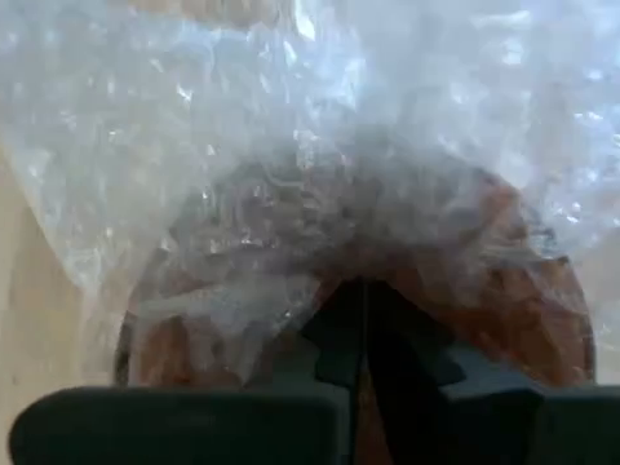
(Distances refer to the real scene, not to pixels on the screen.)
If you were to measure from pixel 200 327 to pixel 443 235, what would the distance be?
67 millimetres

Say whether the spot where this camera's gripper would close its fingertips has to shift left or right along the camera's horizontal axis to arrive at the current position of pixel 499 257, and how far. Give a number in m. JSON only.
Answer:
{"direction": "right", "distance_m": 0.030}

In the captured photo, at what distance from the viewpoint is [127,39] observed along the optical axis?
0.501ft

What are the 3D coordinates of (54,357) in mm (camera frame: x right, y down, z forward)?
(-89, 44, 151)

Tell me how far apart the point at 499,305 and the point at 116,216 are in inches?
5.02

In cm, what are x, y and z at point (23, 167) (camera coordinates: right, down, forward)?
(-10.0, -2.3, 15.2)

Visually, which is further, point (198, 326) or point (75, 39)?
point (75, 39)

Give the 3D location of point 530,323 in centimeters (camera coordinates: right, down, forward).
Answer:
(5.3, 2.2, 9.7)

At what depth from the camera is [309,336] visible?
7.3cm

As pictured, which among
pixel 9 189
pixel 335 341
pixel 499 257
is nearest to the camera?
pixel 335 341

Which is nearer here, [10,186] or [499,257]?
[499,257]

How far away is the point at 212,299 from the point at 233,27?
10.3 cm

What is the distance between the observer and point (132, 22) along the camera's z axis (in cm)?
15.1

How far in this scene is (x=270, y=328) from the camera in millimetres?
110

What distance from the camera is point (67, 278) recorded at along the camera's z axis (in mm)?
152

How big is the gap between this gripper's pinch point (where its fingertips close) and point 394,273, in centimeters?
1.0

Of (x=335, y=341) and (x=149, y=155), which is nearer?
(x=335, y=341)

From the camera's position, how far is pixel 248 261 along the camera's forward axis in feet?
0.381

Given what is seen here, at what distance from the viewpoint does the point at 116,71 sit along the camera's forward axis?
0.502 feet

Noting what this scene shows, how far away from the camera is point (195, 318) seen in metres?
0.108

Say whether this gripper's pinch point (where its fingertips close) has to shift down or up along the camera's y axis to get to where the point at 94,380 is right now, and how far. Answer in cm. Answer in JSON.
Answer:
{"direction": "down", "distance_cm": 3.4}

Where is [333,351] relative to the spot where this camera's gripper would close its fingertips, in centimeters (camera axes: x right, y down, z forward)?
(-1.3, 0.0, -4.1)

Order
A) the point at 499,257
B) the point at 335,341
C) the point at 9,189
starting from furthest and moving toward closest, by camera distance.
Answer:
the point at 9,189 > the point at 499,257 > the point at 335,341

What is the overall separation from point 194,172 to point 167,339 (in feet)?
0.209

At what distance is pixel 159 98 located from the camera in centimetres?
15.4

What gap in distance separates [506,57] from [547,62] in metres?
0.018

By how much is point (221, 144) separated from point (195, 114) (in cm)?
1.6
